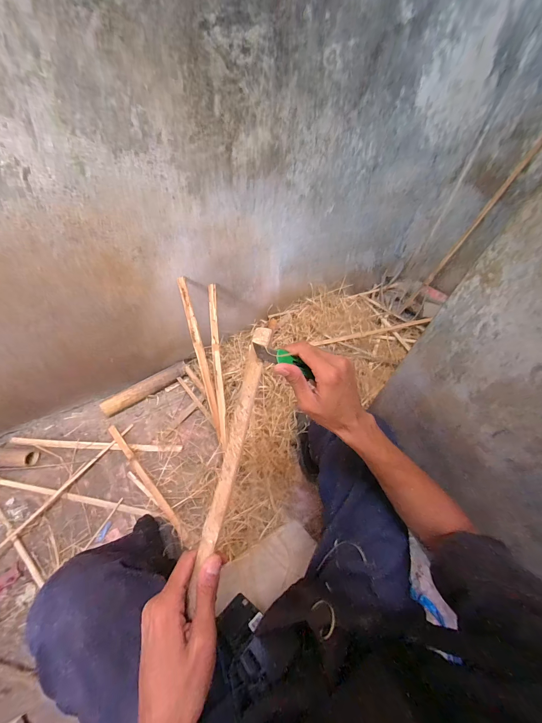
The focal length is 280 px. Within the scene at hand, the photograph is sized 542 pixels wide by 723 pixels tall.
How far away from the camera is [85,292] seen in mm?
778

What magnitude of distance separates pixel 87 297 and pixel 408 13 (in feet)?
3.458

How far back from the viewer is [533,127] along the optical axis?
36.92 inches

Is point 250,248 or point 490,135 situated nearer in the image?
point 250,248

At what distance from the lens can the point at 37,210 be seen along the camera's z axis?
59.8 centimetres

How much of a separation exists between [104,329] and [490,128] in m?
1.534

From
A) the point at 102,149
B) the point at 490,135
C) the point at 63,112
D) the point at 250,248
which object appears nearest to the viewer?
the point at 63,112

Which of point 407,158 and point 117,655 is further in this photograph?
point 407,158

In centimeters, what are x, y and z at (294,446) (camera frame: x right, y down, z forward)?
(8.2, 29.7, 99.1)

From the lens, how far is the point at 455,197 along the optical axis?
3.961ft

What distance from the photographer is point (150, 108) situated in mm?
568

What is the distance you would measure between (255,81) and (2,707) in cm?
157.1

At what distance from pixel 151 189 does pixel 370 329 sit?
95.3 cm

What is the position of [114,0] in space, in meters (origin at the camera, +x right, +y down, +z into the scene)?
(-0.250, -0.577, 0.451)

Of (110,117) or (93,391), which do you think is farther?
(93,391)

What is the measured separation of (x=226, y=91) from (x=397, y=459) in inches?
31.17

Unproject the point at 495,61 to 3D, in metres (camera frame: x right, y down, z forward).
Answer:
(0.692, -0.926, 0.870)

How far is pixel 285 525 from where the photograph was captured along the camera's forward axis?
0.791m

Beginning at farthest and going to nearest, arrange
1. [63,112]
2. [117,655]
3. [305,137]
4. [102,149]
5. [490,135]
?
1. [490,135]
2. [305,137]
3. [102,149]
4. [63,112]
5. [117,655]

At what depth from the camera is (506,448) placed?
0.506 metres

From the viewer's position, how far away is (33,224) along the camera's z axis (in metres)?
0.613

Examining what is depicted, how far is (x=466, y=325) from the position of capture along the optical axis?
1.605 feet

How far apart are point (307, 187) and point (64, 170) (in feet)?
2.051
